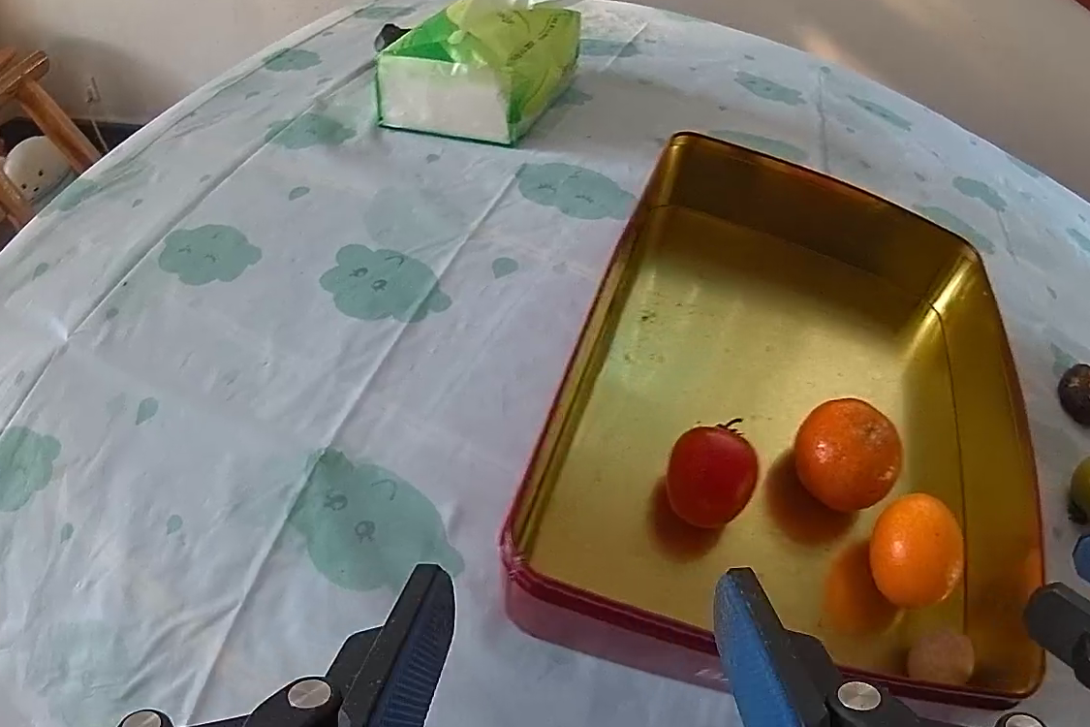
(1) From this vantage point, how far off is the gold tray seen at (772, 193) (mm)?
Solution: The depth is 280 millimeters.
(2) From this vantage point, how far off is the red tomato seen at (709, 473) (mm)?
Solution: The depth is 190 millimeters.
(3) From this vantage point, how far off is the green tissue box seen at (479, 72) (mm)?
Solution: The depth is 294 millimeters.
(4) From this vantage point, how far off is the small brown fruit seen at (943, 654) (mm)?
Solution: The depth is 166 millimeters.
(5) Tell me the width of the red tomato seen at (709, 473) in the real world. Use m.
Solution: 0.030 meters
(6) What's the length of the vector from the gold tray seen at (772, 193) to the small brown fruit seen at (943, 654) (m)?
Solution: Close to 0.230 meters.
